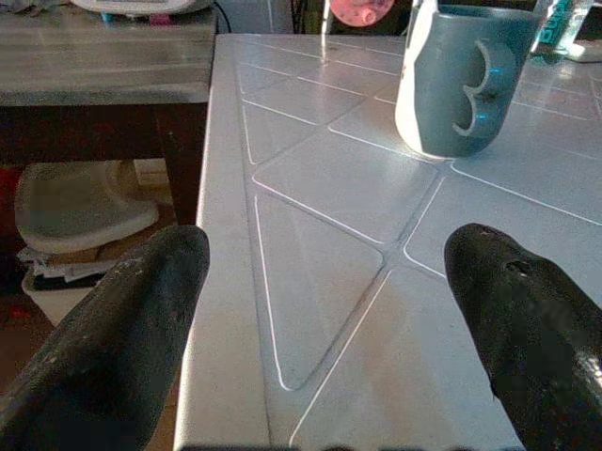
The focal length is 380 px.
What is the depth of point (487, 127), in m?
0.231
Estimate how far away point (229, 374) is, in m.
0.131
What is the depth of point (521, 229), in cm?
21.5
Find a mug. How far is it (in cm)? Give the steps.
Location: (467, 52)
Edge pixels: (402, 71), (514, 89)
Span in pixels = √((514 − 402)² + (89 − 71)²) = 113 px
Real span ≈ 6.8 cm
Distance = focal length × real span ÷ span in pixels = 380 × 6.8 ÷ 113 = 22.9 cm
